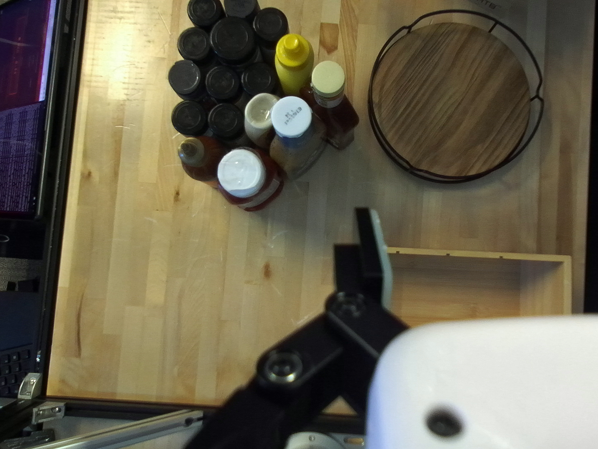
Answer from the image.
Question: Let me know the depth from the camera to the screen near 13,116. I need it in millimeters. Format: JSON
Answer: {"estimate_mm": 704}

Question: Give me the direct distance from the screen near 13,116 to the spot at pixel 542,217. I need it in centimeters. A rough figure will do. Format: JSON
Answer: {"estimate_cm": 82}

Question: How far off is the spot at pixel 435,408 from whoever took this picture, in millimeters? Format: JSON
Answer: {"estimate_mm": 74}

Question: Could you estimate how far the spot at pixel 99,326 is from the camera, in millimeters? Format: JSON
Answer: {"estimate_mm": 653}

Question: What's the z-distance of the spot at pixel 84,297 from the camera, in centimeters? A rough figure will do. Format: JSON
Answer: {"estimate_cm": 66}

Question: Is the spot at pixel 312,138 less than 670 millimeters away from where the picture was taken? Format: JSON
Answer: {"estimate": true}

